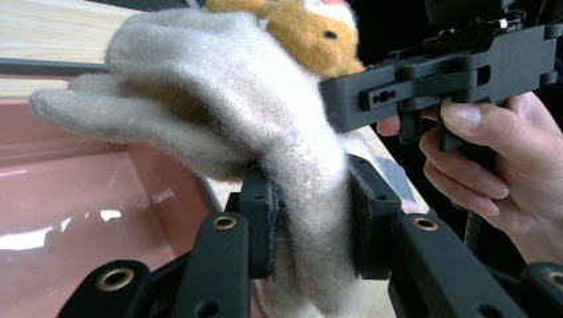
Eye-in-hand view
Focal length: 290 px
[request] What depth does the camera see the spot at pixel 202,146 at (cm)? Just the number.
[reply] 8.7
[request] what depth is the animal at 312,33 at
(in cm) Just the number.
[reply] 11.8
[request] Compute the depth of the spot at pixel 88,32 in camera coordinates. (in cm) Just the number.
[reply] 35.0
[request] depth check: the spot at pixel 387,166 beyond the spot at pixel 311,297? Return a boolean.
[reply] true
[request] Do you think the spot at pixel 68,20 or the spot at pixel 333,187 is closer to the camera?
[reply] spot at pixel 333,187
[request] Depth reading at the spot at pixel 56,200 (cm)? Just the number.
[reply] 23.5
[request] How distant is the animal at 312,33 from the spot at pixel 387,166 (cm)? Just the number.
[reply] 52.4
